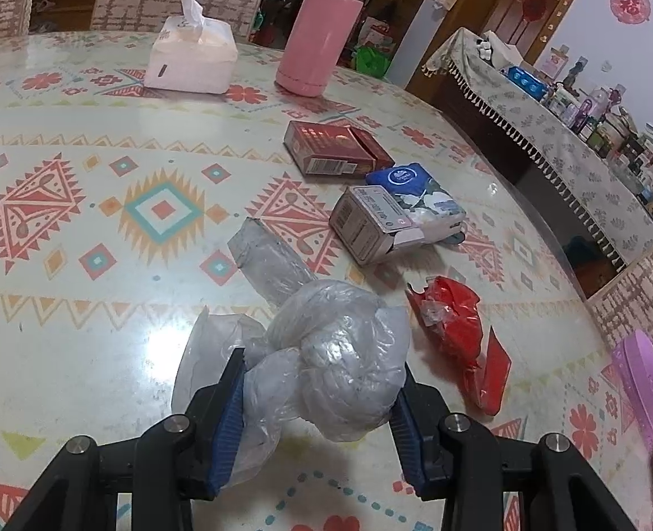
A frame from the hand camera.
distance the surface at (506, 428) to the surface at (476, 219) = 9.4 inches
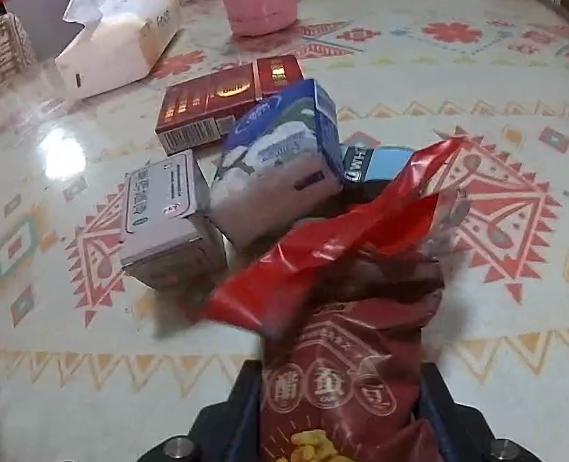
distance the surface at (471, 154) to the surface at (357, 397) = 5.9 inches
